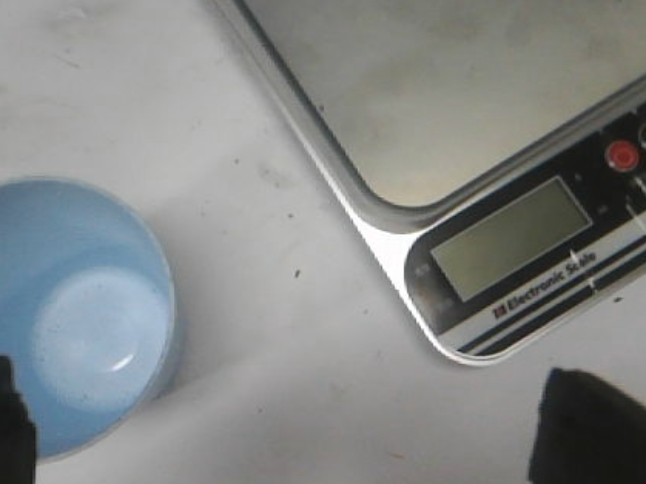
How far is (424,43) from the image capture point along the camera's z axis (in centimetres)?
26.3

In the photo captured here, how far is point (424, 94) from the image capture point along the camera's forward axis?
259 millimetres

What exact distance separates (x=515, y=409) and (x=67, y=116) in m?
0.201

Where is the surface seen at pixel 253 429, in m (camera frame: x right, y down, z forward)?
(-0.025, 0.067, 0.268)

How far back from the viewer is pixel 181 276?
280 millimetres

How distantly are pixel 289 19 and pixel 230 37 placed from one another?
1.87 inches

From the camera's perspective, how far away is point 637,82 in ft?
0.867

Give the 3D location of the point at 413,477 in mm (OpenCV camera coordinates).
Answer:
(32, 82, 265)

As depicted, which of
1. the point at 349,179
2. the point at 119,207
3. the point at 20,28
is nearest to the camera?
the point at 119,207

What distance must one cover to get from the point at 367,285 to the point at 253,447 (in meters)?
0.071

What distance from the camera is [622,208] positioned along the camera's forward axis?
0.880 ft

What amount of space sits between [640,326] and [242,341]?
5.66 inches

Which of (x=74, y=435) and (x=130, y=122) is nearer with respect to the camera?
(x=74, y=435)

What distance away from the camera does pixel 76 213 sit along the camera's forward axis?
0.773 feet

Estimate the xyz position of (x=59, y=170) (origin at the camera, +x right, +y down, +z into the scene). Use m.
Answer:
(-0.102, -0.028, 0.289)

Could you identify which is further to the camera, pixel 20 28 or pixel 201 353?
pixel 20 28

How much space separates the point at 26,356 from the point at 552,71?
0.211 m

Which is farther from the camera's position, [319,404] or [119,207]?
[319,404]

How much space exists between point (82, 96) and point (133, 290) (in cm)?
8.1

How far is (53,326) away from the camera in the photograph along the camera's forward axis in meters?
0.276

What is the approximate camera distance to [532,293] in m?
0.261

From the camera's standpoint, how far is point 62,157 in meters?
0.290

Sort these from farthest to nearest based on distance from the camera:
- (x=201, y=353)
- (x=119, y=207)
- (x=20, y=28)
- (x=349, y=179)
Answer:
(x=20, y=28) → (x=201, y=353) → (x=349, y=179) → (x=119, y=207)
